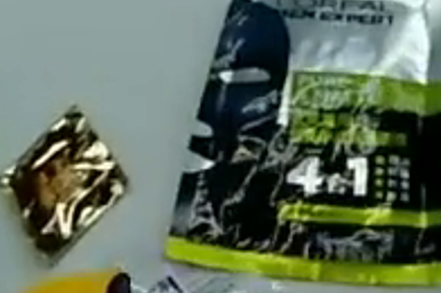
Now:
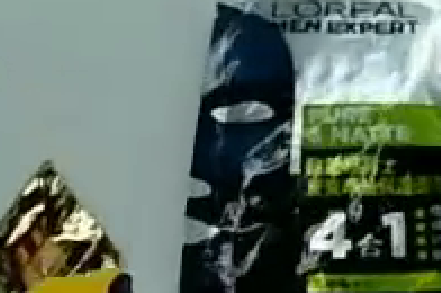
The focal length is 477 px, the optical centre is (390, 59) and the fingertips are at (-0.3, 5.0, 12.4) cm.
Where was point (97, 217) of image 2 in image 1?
[112, 150]
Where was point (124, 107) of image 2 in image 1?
[146, 67]
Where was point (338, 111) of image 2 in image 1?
[321, 78]
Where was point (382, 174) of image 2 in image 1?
[352, 128]
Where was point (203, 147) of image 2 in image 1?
[209, 99]
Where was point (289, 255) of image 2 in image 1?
[268, 187]
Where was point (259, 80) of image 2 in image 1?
[261, 52]
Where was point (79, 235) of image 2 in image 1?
[95, 164]
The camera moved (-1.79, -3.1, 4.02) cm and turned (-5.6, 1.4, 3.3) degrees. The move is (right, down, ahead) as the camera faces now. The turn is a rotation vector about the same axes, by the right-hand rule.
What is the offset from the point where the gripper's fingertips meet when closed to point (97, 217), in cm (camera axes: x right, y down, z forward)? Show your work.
Same point in image 1: (112, 150)
Lens distortion: too large to triangulate
Depth ≈ 15.7 cm
Right of the camera ≈ -11.7 cm
Down from the camera ≈ 6.3 cm
Offset = (right, down, depth) - fingertips = (-11.7, 6.3, 15.7) - (-0.3, 5.0, 12.4) = (-11.4, 1.3, 3.3) cm
Between the fingers? no
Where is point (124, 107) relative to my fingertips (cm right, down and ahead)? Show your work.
Same point in image 1: (146, 67)
Lens distortion: significant, but it mostly cancels in the depth
Corrected for the turn = (146, 67) rotated by (5.6, -1.4, -3.3) degrees = (130, 35)
Disparity in y = 35 - 107 = -72 px
Pixels from centre = 35 - 59 = -24 px
Depth = (focal length * move down - pixels from centre * move ahead) / disparity = (477 * (-3.1) - (-24) * 4.02) / (-72) = (-1478.7 - (-96.48)) / (-72) = -1382.22 / (-72) = 19.2 cm
Right of the camera ≈ -12.1 cm
Down from the camera ≈ 2.2 cm
Offset = (right, down, depth) - fingertips = (-12.1, 2.2, 19.2) - (-0.3, 5.0, 12.4) = (-11.8, -2.8, 6.8) cm
Between the fingers? no
